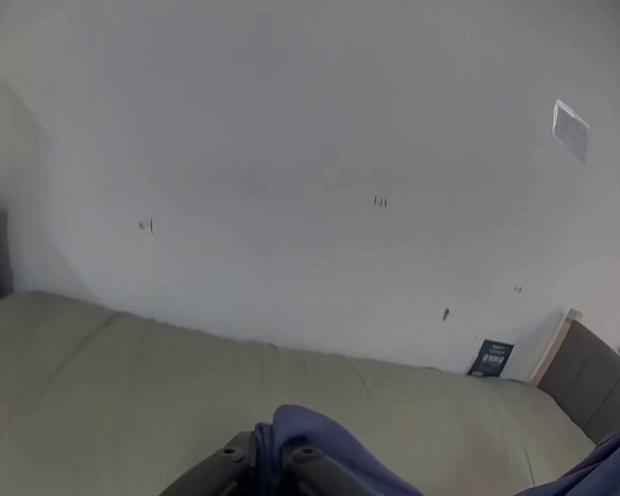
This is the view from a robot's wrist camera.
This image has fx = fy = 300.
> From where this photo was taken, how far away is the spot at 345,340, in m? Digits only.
0.92
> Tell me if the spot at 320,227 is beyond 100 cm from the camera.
No
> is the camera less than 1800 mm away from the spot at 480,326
Yes
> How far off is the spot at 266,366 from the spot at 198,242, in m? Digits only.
0.39
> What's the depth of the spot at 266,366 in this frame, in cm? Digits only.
71
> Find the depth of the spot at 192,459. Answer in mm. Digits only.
390
